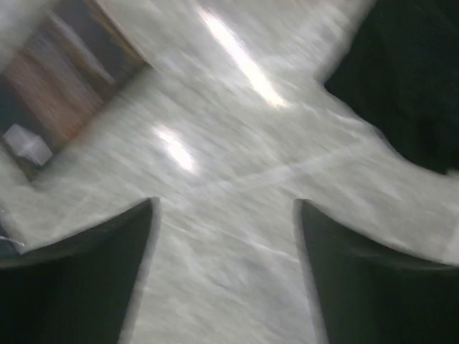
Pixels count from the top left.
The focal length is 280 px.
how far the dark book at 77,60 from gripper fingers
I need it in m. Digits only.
0.268

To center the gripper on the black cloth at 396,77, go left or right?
right

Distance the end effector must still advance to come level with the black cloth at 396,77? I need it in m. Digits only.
0.120

